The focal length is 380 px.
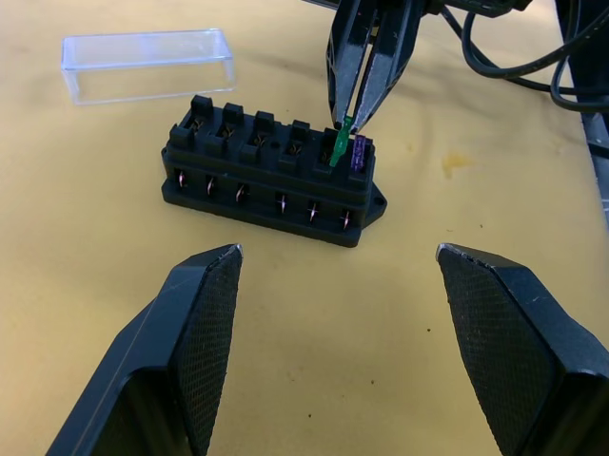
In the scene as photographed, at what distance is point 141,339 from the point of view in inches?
2.37

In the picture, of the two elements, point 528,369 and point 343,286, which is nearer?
point 528,369

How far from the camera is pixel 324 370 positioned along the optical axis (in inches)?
5.41

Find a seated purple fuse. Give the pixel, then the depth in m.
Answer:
(359, 152), 0.160 m

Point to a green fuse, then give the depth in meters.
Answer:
(337, 152), 0.160 meters

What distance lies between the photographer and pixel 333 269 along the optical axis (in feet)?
0.559

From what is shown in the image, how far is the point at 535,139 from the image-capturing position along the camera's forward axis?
0.807 ft

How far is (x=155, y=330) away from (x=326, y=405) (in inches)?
3.50

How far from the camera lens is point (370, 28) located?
0.502ft

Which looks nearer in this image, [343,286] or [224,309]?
[224,309]

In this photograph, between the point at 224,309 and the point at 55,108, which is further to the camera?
the point at 55,108

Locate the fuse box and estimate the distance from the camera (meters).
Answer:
(271,174), 0.161 meters

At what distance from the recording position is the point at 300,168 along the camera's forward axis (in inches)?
6.40

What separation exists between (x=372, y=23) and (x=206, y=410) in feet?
0.494

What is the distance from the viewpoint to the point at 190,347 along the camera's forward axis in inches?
2.46

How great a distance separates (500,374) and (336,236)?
105 mm

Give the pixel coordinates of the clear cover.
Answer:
(147, 64)

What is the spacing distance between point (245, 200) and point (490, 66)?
0.230m

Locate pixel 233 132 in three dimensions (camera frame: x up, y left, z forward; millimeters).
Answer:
(42, 33, 173)

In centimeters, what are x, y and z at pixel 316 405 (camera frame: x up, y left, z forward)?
(-6.4, -0.4, 13.0)

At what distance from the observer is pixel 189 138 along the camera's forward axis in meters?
0.164
